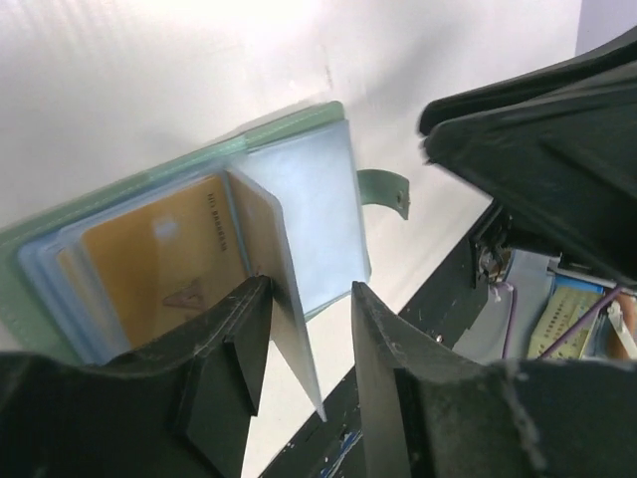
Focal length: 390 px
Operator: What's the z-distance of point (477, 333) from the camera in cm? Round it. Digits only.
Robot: 49
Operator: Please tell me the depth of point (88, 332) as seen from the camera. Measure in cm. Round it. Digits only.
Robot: 14
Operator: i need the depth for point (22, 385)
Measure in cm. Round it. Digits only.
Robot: 3
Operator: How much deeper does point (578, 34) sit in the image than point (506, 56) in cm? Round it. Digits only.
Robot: 21
